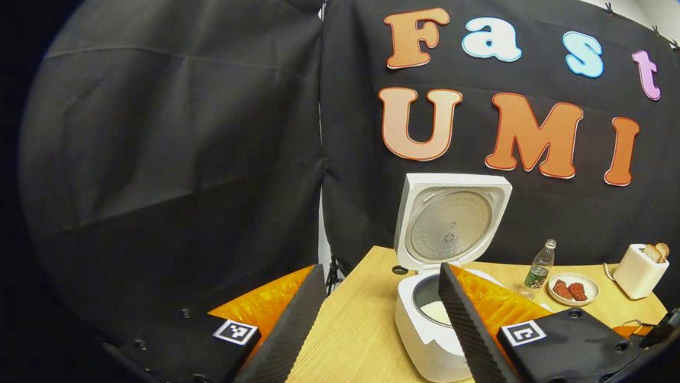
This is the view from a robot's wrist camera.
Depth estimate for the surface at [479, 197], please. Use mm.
416 mm.
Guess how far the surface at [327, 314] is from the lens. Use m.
0.560 m.
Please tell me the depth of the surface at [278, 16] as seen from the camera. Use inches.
26.0 in.
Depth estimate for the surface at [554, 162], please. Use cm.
60.0 cm.
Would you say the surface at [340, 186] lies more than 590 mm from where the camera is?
Yes.
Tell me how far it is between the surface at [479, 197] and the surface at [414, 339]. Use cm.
33.2 cm.
